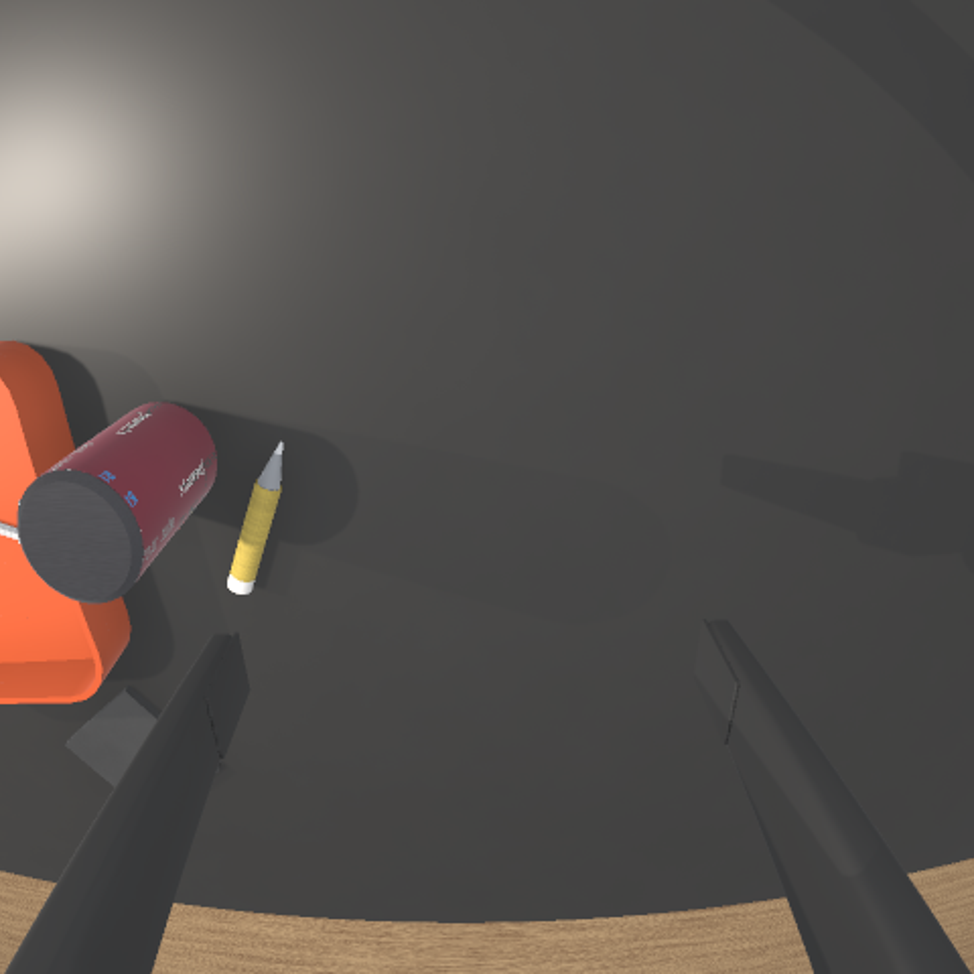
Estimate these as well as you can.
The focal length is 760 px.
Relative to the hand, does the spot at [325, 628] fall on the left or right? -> left
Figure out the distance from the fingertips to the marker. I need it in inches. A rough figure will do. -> 11 in
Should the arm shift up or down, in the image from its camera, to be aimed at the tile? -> down
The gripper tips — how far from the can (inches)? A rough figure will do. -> 8 in
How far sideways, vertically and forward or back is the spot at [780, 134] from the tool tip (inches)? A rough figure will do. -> right 7 in; up 6 in; forward 10 in
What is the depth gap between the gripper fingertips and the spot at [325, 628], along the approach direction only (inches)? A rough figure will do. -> 10 in
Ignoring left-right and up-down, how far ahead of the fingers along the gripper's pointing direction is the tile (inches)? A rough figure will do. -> 10 in
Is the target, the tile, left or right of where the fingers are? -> left
